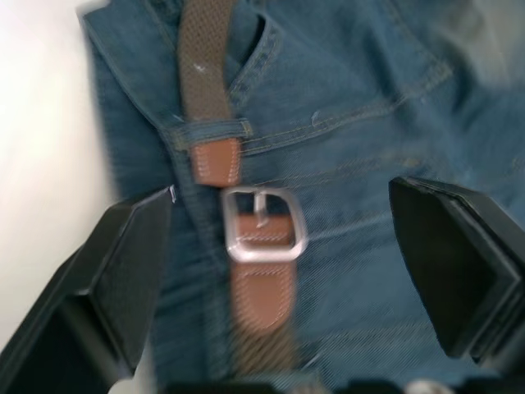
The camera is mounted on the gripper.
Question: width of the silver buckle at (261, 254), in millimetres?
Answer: 38 millimetres.

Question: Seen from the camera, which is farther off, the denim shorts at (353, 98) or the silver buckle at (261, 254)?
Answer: The denim shorts.

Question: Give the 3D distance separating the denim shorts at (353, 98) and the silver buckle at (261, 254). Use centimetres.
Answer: 11.2 centimetres.

